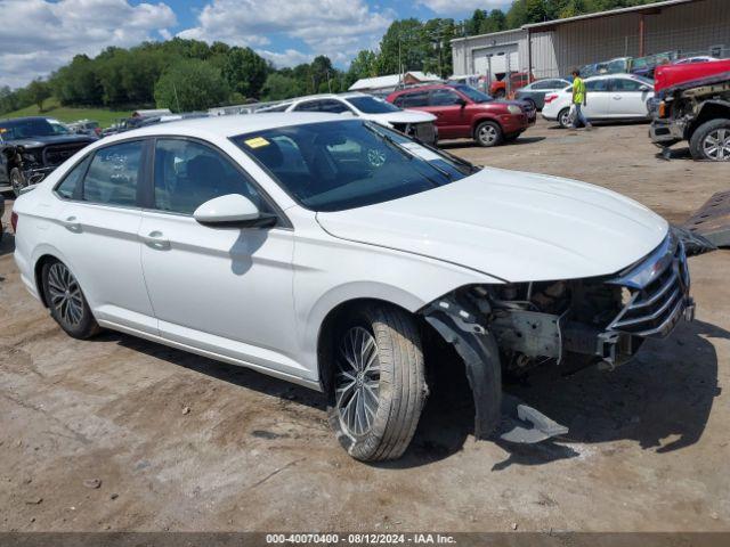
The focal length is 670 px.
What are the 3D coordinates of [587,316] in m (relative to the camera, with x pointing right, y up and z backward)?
(1.03, -0.20, -3.08)

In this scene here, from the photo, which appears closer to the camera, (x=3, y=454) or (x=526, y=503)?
(x=526, y=503)

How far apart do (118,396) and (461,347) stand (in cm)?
256

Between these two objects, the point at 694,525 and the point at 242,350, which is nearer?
the point at 694,525

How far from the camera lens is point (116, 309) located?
179 inches

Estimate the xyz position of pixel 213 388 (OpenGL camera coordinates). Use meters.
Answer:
(-0.99, -0.75, -4.35)

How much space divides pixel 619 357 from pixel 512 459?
0.75 m

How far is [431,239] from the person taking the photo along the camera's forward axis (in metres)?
3.02

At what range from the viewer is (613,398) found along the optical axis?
376 cm

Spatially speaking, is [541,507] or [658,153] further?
[658,153]

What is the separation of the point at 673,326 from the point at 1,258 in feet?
29.1

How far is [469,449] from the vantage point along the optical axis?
3402 millimetres

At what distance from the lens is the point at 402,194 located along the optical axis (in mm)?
3670

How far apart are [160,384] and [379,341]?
2.02m

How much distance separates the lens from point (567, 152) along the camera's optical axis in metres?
14.8

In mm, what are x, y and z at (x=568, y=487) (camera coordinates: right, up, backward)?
(925, -972, -3031)

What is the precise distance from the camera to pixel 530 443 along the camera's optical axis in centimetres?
313

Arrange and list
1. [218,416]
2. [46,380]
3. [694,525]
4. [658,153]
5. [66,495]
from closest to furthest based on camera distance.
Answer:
[694,525]
[66,495]
[218,416]
[46,380]
[658,153]

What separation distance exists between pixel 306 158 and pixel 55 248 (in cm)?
221

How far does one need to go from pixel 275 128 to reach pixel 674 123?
29.4ft

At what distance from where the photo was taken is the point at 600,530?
8.98 feet

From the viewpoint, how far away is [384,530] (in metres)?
2.86

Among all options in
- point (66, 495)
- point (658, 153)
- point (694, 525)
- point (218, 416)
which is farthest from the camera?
point (658, 153)
